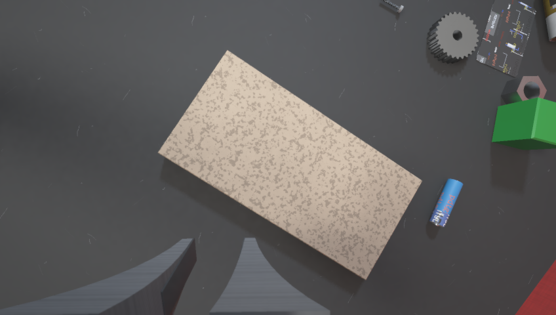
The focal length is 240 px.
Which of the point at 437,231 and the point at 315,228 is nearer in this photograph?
the point at 315,228

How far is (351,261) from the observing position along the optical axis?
231mm

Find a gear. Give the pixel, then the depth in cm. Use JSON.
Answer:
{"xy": [452, 38], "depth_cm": 25.6}

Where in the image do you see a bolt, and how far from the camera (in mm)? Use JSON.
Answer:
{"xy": [394, 6], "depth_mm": 259}

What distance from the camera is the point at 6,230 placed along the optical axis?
0.217 metres

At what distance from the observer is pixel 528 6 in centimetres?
28.2

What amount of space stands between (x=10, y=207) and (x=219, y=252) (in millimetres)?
191

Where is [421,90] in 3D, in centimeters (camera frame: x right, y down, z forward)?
(15.7, -7.3, 26.5)

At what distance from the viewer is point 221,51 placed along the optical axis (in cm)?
24.2

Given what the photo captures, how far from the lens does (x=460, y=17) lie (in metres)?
0.258

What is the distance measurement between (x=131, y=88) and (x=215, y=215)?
146mm

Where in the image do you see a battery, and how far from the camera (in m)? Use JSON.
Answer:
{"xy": [446, 203], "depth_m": 0.252}

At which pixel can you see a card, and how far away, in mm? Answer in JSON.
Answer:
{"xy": [506, 35], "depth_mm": 278}

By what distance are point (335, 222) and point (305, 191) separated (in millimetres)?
41

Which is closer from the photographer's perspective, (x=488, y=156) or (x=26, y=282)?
(x=26, y=282)

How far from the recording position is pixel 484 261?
0.269 m

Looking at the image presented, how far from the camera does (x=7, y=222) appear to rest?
217 millimetres

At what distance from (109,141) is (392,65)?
0.297 m

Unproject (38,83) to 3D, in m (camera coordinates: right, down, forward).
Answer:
(-0.220, -0.068, 0.223)

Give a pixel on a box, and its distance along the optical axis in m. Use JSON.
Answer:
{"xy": [292, 165], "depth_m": 0.227}

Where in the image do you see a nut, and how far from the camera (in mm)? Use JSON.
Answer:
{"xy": [516, 89], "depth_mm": 260}

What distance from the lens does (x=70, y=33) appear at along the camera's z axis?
0.227 meters
